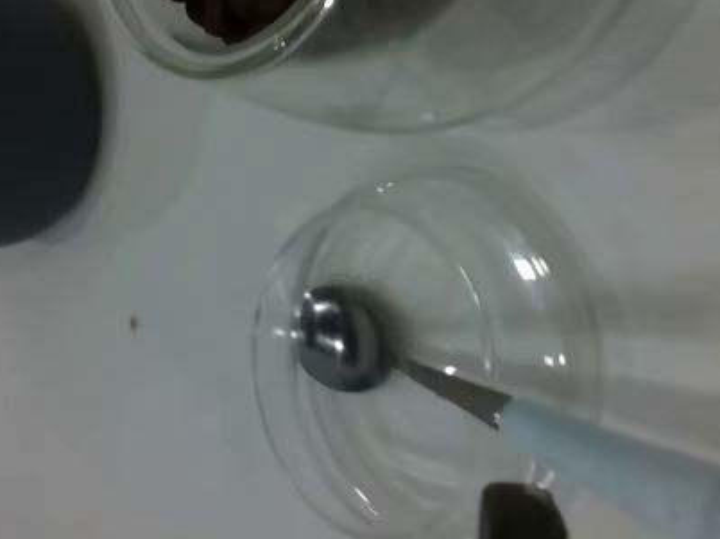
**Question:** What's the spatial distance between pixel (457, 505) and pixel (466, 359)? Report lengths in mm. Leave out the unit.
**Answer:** 35

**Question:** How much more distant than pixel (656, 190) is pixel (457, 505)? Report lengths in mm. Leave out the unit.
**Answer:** 39

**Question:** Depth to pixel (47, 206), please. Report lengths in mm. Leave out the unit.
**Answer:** 356

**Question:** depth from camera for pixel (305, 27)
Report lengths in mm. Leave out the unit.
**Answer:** 183

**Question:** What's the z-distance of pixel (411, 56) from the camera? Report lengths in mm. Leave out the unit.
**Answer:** 261

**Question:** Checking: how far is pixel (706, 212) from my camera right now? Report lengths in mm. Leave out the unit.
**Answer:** 211

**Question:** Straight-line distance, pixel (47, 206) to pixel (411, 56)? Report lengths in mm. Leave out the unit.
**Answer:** 153

